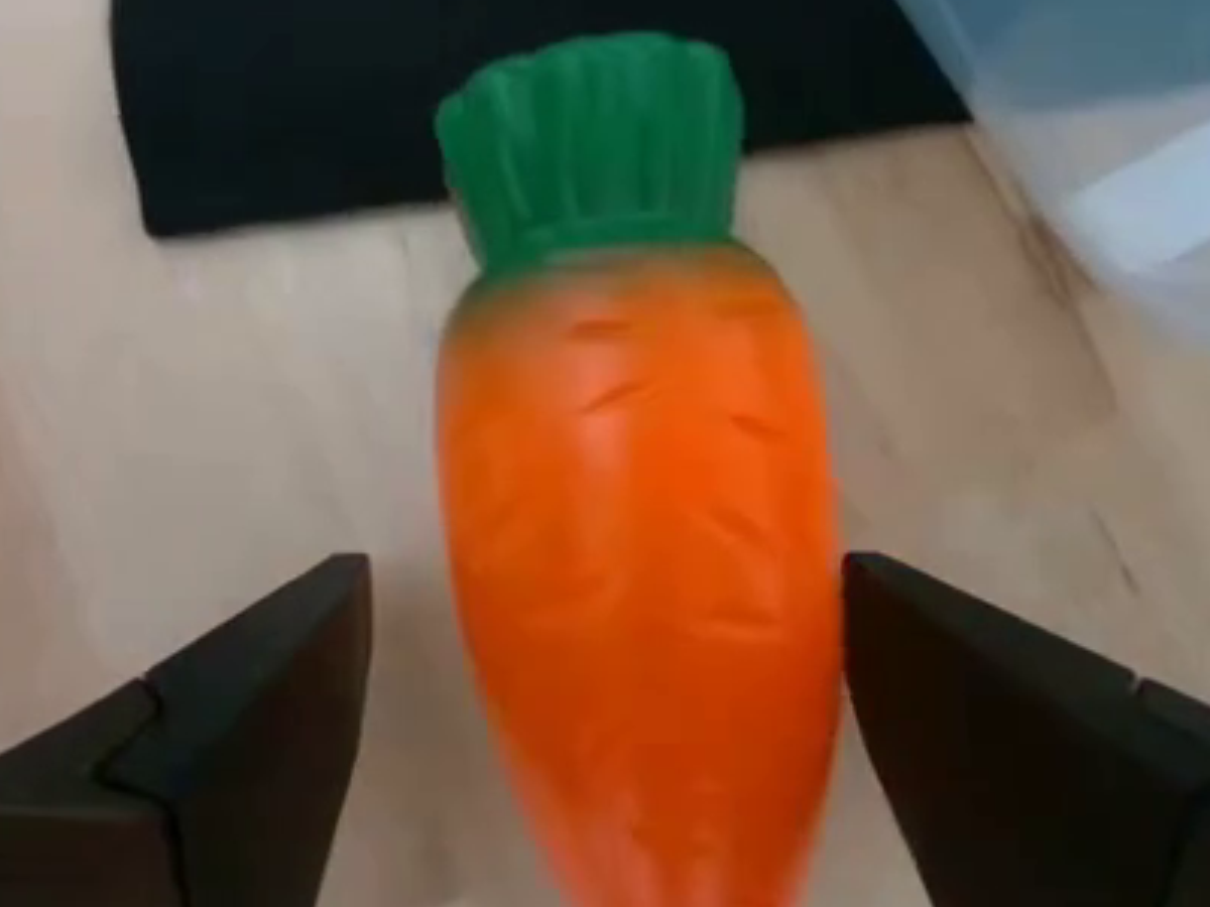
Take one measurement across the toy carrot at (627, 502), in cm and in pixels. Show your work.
Physical size ≈ 3.7 cm
Edge pixels: (444, 518), (830, 486)
Size in pixels = sqrt((830 - 444)^2 + (518 - 486)^2) = 387 px
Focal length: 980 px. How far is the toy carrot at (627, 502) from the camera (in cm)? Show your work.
Distance = focal length * physical size / size in pixels = 980 * 3.7 / 387 = 9.4 cm
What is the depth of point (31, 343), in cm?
12.5
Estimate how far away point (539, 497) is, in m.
0.088
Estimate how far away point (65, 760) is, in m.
0.060
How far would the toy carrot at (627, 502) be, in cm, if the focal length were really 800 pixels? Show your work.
Distance = focal length * physical size / size in pixels = 800 * 3.7 / 387 = 7.6 cm
